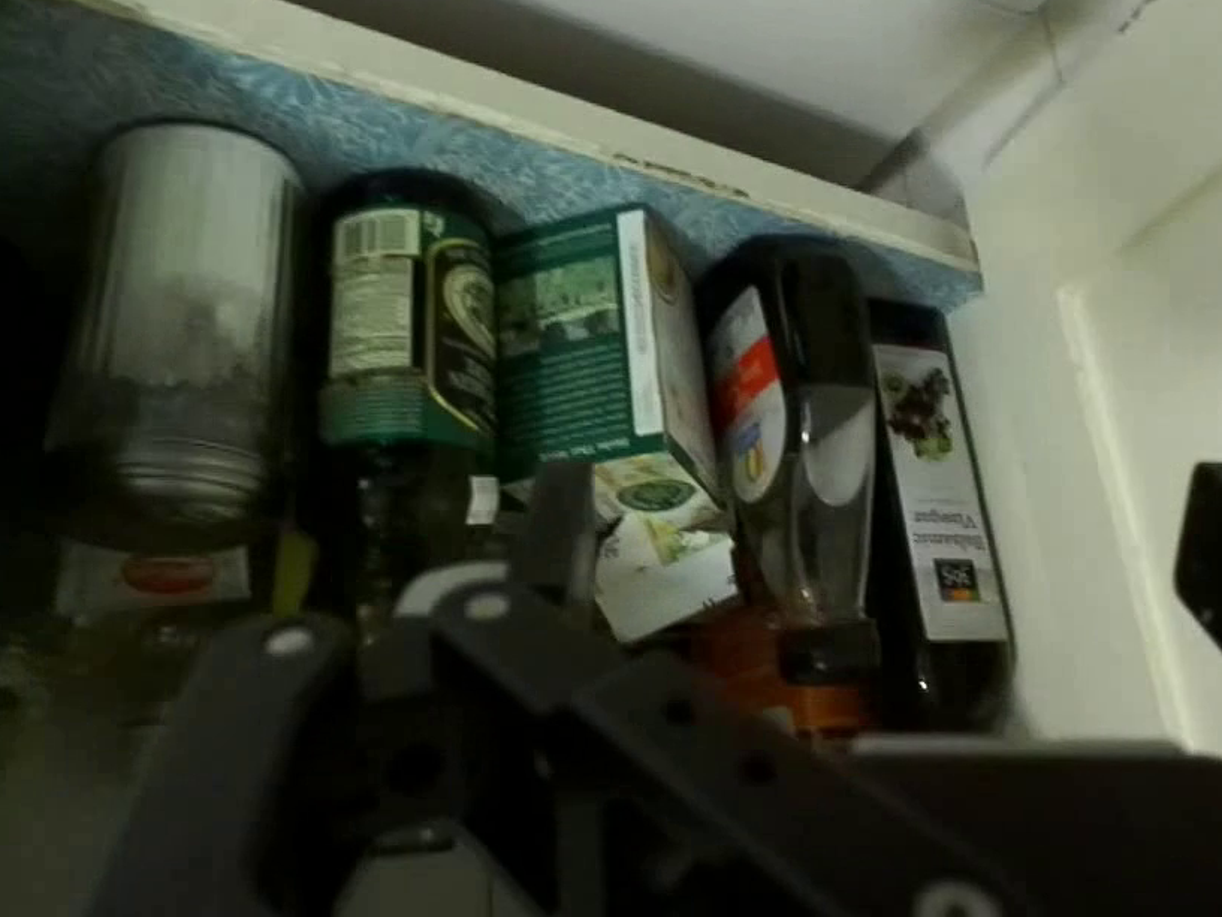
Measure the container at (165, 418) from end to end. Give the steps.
Actual span ≈ 14.4 cm
Endpoints: (158, 548), (185, 124)
Span in the image = √((185 - 158)² + (548 - 124)²) = 425 px
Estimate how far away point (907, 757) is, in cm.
9.5
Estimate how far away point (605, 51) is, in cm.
52.9
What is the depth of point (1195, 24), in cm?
37.8
